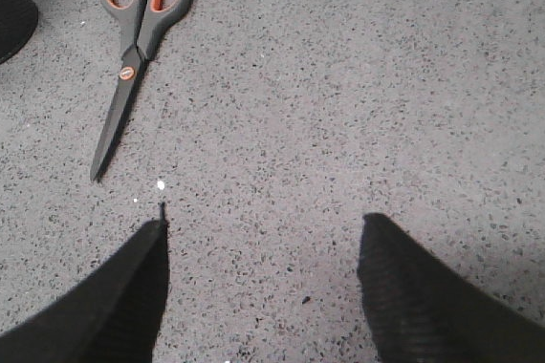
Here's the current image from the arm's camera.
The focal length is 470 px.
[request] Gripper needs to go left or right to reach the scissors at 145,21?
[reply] left
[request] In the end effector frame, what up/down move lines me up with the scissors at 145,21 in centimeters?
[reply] up by 1.9
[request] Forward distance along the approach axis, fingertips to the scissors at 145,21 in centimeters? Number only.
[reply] 26.2
